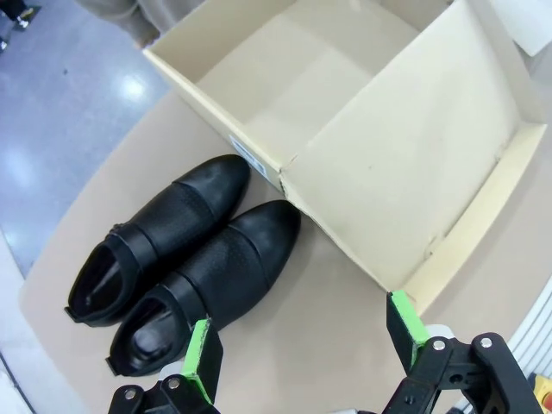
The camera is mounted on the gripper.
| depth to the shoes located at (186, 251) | 33 cm |
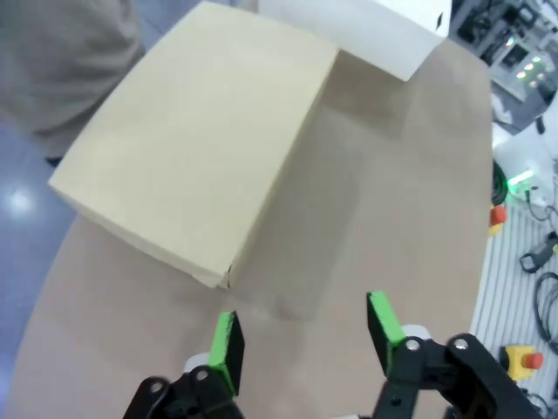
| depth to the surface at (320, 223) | 43 cm |
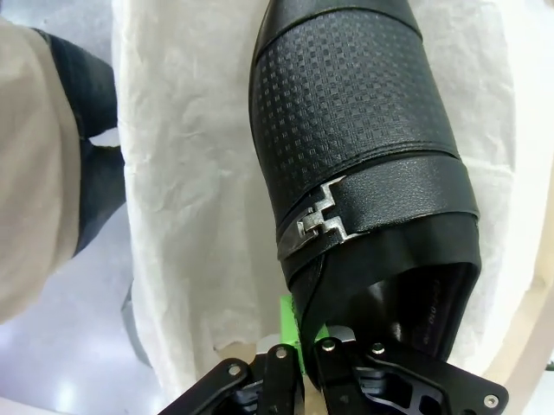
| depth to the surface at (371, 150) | 10 cm |
